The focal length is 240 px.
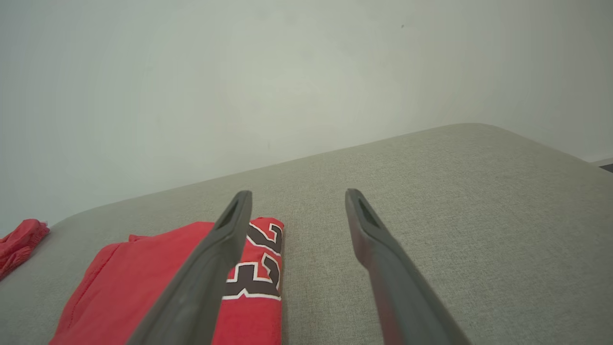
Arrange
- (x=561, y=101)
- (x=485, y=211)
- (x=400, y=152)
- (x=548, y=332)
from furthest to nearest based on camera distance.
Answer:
(x=561, y=101) > (x=400, y=152) > (x=485, y=211) > (x=548, y=332)

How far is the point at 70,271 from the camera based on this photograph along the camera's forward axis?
314mm

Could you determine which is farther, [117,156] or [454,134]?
[117,156]

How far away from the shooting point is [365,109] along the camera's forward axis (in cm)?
60.3

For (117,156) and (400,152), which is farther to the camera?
(117,156)

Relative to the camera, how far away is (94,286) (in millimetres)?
222

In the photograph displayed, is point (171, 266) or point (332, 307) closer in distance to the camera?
point (332, 307)

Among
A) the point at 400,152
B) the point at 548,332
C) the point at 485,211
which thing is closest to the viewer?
the point at 548,332

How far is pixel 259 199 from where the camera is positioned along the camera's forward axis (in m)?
0.357

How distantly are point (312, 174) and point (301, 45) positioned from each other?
344 millimetres

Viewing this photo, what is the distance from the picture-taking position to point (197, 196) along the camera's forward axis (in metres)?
0.425

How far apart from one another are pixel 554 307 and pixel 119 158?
2.998ft

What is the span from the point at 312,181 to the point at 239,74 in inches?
14.87

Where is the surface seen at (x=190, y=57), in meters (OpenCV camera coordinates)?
(-0.283, -0.322, 0.553)

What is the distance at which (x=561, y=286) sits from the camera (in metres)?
0.163

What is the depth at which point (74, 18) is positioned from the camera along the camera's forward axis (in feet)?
1.683

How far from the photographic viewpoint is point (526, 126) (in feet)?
2.005

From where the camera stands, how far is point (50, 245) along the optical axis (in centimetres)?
41.6

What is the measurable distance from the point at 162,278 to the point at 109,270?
0.263 ft

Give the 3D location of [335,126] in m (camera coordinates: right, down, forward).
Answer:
(0.074, -0.172, 0.624)

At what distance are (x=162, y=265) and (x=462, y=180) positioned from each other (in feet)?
1.157

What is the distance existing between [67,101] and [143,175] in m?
0.268

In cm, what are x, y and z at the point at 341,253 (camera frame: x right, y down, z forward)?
(3.4, 6.3, 23.6)
